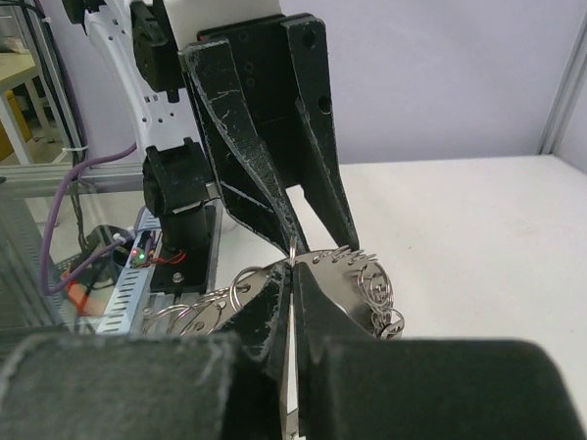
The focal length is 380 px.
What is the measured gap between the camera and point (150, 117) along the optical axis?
454 millimetres

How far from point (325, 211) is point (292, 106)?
61mm

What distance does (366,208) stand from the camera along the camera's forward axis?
634mm

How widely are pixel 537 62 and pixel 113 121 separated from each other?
2.806 ft

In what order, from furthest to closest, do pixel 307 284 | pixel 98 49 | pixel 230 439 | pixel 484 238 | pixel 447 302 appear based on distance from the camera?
pixel 484 238 → pixel 98 49 → pixel 447 302 → pixel 307 284 → pixel 230 439

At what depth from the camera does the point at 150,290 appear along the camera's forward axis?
1.547ft

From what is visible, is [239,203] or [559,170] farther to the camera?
[559,170]

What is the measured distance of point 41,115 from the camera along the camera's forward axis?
2.733 meters

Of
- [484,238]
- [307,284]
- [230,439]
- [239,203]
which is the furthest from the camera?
[484,238]

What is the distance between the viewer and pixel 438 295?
1.505ft

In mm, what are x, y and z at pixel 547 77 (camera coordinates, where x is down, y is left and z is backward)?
(-295, -527, -783)

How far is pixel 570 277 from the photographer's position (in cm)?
48.1

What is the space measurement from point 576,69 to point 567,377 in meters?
0.681

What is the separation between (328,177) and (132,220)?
0.579m

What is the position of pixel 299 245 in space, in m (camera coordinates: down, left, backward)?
(0.012, -0.003, -0.185)

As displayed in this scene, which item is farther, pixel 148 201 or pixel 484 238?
pixel 484 238

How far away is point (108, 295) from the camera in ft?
1.589

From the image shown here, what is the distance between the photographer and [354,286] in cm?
17.4

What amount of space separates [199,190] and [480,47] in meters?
0.625

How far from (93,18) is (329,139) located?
416 millimetres

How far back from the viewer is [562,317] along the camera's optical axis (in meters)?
0.426

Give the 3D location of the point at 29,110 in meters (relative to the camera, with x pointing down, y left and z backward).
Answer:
(-0.783, 1.882, -2.718)

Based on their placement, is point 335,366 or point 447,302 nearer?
point 335,366
